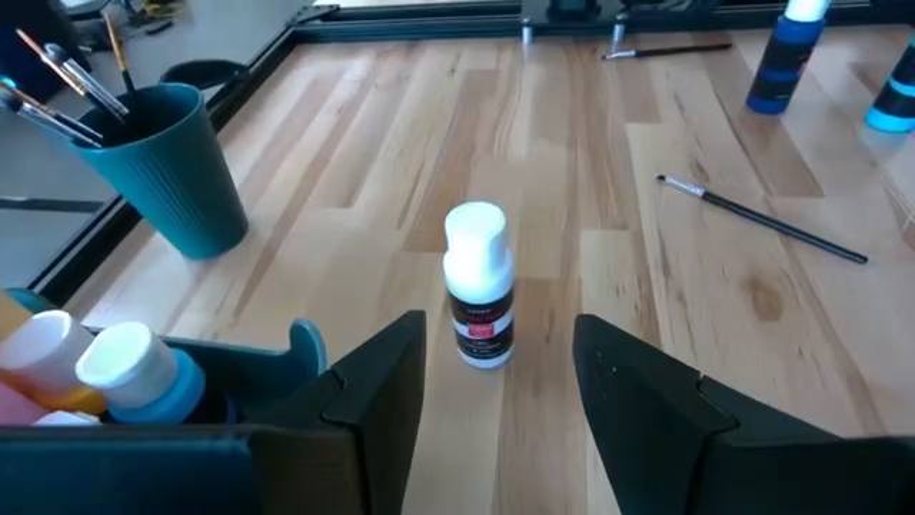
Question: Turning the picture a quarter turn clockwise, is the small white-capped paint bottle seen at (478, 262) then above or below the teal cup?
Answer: below

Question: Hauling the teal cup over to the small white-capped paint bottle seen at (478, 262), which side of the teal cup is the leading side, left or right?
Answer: right

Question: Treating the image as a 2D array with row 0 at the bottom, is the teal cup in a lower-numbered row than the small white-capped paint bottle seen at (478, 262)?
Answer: no

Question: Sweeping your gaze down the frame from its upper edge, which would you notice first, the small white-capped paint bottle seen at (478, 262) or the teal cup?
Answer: the teal cup

